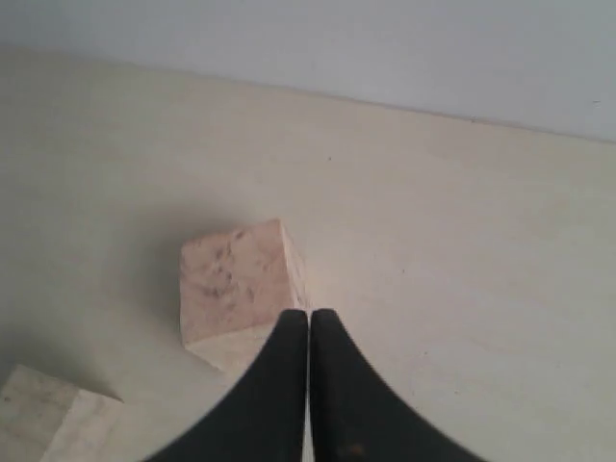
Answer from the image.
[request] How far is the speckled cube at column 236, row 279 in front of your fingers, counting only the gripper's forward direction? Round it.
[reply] Approx. 17 cm
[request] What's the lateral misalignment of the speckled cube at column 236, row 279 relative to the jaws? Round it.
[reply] Left by 4 cm
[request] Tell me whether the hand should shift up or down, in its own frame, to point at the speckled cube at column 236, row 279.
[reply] Down
